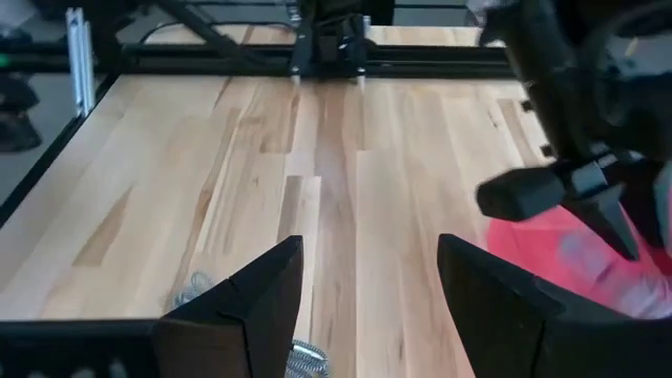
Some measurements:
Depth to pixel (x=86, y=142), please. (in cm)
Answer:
48.0 centimeters or so.
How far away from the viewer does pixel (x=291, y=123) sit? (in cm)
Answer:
The depth is 50.5 centimeters.
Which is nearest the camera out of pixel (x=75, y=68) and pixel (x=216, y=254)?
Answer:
Pixel (x=216, y=254) is nearer.
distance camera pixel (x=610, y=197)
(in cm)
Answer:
Its depth is about 25.0 centimeters.
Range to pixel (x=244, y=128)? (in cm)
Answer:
Looks like 49.7 centimeters.
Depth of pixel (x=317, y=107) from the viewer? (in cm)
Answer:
It's 52.8 centimeters away.
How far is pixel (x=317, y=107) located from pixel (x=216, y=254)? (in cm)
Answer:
Around 27.2 centimeters, point to point.
